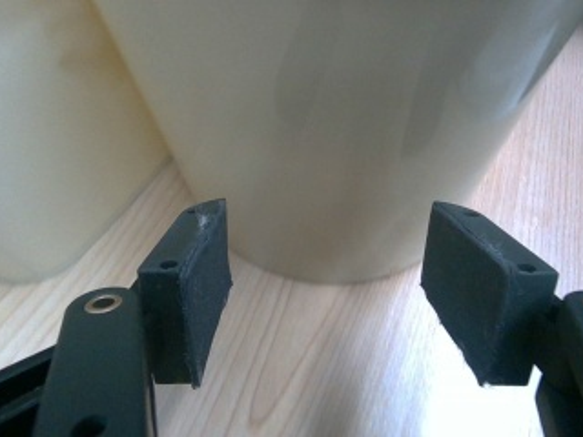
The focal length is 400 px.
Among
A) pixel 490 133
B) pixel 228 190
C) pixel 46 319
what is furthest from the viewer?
pixel 46 319

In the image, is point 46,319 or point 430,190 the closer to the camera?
point 430,190

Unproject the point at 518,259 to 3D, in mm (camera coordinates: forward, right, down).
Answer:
(72, 42, 8)

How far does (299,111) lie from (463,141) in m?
0.05

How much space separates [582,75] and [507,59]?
8.17 inches

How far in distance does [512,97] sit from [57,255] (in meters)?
0.17

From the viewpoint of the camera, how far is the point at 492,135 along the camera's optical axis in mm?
114

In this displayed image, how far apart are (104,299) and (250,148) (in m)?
0.06

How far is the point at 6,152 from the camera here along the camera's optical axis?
12.7 centimetres

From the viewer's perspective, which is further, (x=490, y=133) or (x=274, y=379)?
(x=274, y=379)

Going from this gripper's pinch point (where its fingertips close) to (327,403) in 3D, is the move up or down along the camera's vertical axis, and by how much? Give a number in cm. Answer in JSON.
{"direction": "down", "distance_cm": 5.7}

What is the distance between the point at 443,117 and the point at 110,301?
84 millimetres

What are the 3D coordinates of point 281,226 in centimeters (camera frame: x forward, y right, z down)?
(13.9, -0.4, 0.3)

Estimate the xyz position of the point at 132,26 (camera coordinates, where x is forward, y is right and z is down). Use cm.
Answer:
(10.0, -4.1, -4.9)

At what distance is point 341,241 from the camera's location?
14.0cm

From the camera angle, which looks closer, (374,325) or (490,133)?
(490,133)

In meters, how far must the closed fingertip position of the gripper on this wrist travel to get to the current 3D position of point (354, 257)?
0.04

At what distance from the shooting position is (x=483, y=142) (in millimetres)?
114

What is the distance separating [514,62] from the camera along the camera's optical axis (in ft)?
0.29

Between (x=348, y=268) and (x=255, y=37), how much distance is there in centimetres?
9.5

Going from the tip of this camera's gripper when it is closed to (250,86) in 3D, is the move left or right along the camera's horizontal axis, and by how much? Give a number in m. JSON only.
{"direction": "left", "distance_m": 0.020}

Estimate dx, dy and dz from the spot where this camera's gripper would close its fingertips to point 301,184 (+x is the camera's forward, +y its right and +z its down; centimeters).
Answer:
(0.5, -0.7, -1.8)

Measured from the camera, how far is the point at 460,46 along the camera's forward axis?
8.1cm

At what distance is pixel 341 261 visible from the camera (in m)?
0.15

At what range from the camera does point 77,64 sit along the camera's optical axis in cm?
13.8

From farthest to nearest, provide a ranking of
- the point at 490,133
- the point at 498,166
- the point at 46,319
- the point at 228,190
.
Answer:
the point at 498,166 > the point at 46,319 > the point at 228,190 > the point at 490,133

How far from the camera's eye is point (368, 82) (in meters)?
0.09
